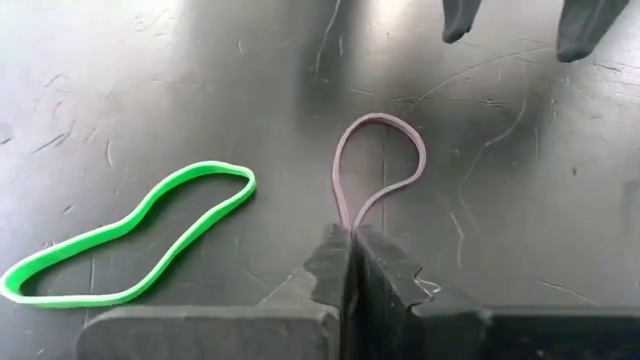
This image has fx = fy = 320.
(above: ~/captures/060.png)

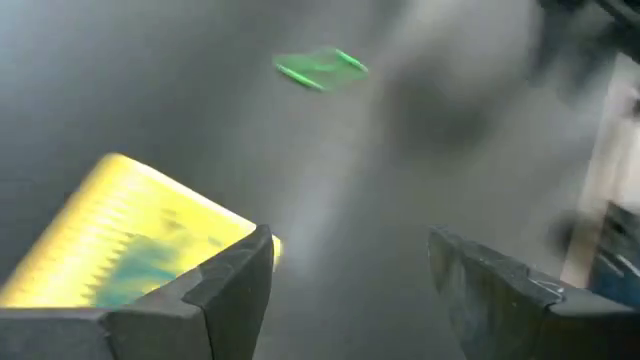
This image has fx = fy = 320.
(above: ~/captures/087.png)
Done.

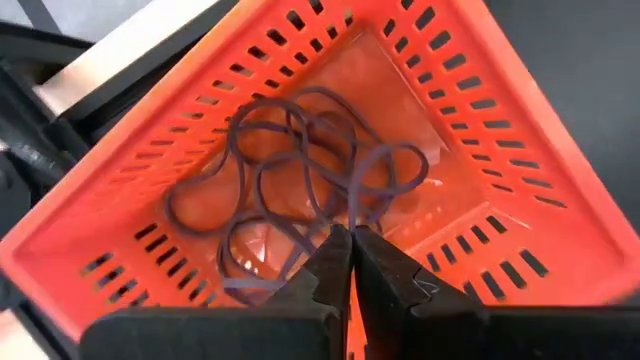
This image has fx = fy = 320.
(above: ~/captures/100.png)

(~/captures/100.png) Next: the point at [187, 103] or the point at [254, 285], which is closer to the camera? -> point at [187, 103]
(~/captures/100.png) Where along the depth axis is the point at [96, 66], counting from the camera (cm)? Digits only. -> 13.9
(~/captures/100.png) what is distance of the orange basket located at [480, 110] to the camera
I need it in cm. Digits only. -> 9.4
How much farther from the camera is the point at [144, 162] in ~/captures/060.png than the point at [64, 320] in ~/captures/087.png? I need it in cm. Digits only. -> 5.4
